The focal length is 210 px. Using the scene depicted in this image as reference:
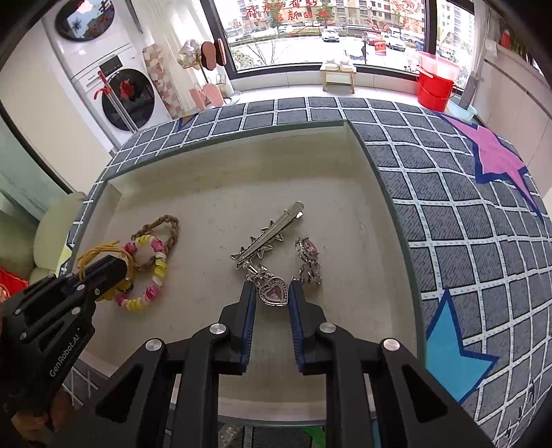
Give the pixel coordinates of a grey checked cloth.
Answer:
(465, 206)

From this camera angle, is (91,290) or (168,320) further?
(168,320)

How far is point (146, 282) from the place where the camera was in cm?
15.3

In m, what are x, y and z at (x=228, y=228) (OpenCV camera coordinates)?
(-0.033, -0.006, 0.164)

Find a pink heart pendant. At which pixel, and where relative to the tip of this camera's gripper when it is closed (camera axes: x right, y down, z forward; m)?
(274, 292), offset (0.001, -0.001, 0.000)

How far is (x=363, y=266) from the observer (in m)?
0.130

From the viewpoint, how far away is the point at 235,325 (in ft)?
0.255

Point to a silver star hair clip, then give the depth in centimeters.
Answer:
(269, 236), 14.5 centimeters

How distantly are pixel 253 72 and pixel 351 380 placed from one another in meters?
2.022

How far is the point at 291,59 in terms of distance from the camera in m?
1.331

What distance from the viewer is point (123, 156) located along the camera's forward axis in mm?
295

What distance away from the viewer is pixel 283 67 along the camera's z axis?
1355mm

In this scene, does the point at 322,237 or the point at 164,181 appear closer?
the point at 322,237

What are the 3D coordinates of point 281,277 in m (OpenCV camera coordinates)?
(0.007, 0.027, 0.136)

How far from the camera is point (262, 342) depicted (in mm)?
118

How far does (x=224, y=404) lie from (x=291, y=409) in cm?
4.3

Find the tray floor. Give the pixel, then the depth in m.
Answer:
[241, 179], 0.188 m

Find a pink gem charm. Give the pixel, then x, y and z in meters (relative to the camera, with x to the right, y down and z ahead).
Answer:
[308,249], at (0.024, 0.009, 0.130)

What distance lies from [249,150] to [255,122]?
91mm

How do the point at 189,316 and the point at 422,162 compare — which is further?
the point at 422,162

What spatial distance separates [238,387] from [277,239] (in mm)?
103

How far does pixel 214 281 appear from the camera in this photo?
5.66 inches
